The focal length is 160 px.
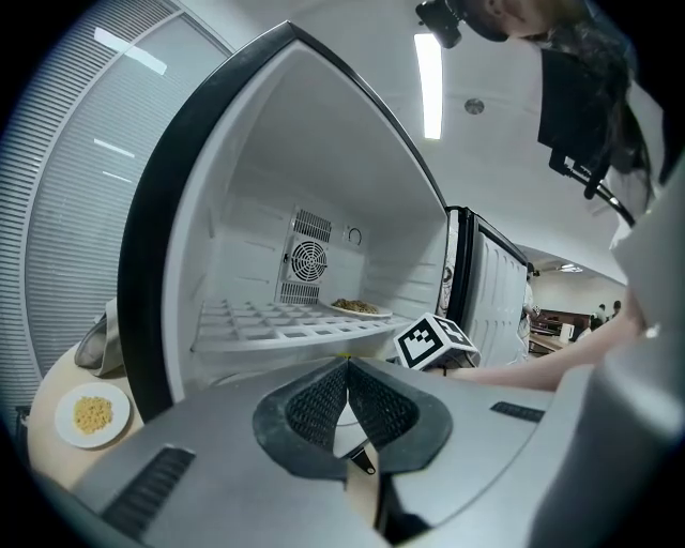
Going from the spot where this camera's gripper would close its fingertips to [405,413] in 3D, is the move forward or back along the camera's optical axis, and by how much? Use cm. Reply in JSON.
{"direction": "back", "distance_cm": 5.3}

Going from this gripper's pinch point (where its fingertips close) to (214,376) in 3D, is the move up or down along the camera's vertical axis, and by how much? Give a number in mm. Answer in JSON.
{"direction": "down", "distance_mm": 117}

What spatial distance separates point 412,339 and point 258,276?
10.26 inches

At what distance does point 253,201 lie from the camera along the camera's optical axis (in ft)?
0.766

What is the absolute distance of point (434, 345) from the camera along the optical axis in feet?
0.566

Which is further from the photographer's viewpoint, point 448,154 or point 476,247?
point 448,154

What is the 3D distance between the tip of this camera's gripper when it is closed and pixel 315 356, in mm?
288

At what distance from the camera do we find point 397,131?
0.144 meters

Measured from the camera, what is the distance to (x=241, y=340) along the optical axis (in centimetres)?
10.7

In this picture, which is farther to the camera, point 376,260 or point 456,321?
point 376,260

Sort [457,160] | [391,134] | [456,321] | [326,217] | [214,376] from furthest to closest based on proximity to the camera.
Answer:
[457,160] → [326,217] → [456,321] → [214,376] → [391,134]

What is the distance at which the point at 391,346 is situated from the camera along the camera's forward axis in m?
0.346

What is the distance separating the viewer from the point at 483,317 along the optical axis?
30.7 centimetres

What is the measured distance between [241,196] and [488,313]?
571mm

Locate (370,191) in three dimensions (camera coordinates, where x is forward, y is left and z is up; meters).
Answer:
(0.263, -0.047, 0.147)

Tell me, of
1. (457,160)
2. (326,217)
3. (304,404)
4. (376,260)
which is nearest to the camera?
(304,404)

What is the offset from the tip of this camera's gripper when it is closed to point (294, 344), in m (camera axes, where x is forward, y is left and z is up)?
(0.025, 0.052, -0.009)

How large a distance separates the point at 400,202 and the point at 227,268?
1.058 feet

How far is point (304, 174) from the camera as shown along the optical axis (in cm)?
23.4

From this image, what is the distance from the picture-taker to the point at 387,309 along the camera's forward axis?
36.6 cm

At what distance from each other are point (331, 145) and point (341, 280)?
11.23 inches

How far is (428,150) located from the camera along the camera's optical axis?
7.167 ft

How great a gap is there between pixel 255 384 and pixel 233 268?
21.8cm

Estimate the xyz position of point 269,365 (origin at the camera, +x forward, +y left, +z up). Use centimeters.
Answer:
(27.5, 14.6, -17.8)

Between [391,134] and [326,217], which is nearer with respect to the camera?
[391,134]

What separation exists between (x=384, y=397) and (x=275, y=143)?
270 mm

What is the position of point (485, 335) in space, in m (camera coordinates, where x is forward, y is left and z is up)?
(0.314, -0.353, -0.152)
